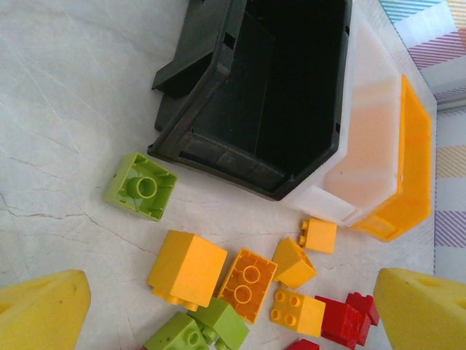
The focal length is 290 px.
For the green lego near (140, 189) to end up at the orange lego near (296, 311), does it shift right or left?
right
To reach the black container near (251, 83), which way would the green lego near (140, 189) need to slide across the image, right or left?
right
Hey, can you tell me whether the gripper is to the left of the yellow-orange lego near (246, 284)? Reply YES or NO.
YES
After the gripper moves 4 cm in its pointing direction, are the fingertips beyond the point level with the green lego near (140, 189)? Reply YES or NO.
NO
